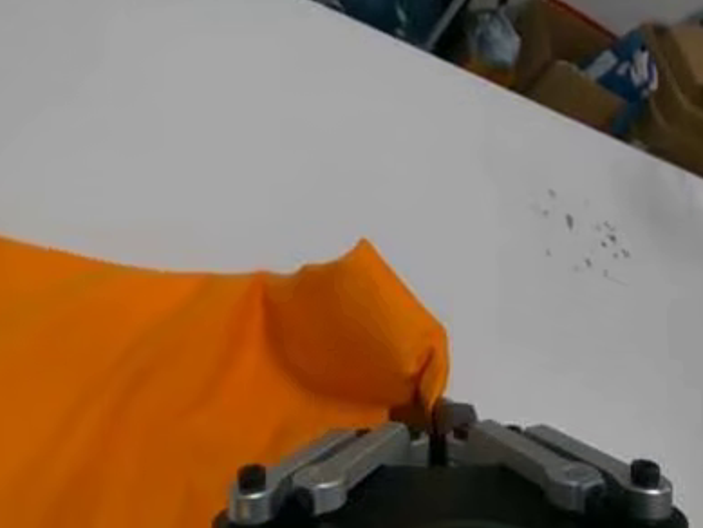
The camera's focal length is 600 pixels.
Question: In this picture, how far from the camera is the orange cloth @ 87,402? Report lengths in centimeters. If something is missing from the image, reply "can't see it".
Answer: 27.5 centimeters.

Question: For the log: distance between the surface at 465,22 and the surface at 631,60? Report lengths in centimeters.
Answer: 55.6 centimeters.

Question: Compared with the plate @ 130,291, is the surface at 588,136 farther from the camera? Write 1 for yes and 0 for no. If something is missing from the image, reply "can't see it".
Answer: can't see it

